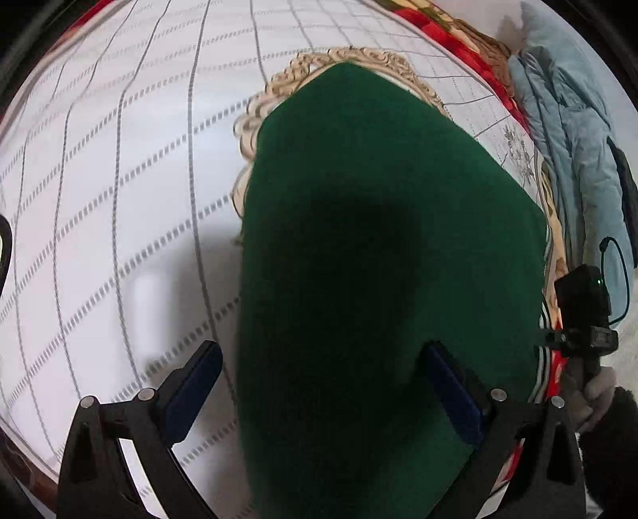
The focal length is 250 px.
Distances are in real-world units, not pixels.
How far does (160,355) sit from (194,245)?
6.0cm

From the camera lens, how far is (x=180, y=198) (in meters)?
0.109

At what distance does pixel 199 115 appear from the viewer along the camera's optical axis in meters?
0.115

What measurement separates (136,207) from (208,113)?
7.3 cm

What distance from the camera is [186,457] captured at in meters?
0.092

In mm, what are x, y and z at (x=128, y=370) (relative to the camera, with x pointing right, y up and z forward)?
(-102, -52, 88)

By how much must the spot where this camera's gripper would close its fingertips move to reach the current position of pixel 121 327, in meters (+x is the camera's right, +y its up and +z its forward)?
(-0.103, 0.005, -0.041)

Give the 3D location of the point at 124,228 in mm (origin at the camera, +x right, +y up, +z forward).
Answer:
(-104, 22, 95)

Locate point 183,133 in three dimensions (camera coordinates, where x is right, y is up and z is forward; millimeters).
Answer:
(-83, 82, 111)

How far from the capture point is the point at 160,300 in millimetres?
101

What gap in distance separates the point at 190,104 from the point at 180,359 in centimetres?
15.4

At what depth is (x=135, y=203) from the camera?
3.86 inches

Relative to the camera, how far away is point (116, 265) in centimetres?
9.2

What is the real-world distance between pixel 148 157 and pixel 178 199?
0.037m

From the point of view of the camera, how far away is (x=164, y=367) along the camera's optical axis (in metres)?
0.099

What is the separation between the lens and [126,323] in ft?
0.299

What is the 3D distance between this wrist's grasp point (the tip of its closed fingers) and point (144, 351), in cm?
9.8

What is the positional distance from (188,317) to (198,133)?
0.105 m

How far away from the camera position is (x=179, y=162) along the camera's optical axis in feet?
0.359

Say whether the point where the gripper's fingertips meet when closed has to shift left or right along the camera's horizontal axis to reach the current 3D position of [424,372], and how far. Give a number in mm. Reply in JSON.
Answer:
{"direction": "right", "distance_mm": 44}
